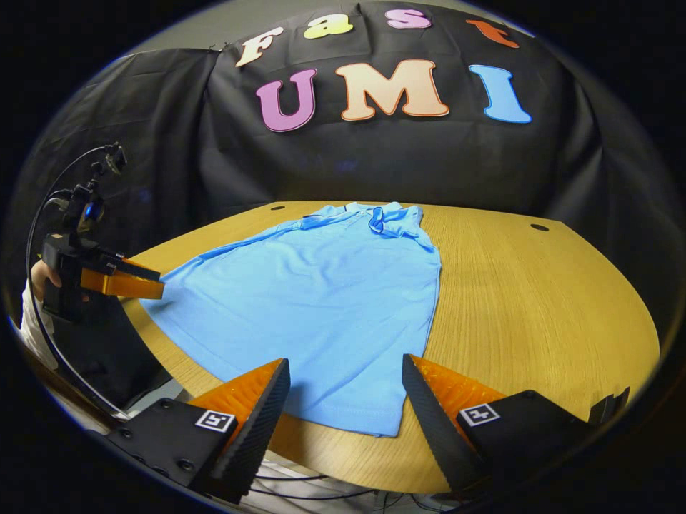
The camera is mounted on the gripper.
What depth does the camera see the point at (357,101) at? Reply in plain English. I'd say 62.0 cm.
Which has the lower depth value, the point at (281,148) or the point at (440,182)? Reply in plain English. The point at (440,182) is nearer the lens.
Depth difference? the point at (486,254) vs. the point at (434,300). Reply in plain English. Close to 9.5 cm.
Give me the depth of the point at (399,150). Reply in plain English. Roughly 67.0 cm from the viewpoint.
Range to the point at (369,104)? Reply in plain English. Roughly 61.4 cm.
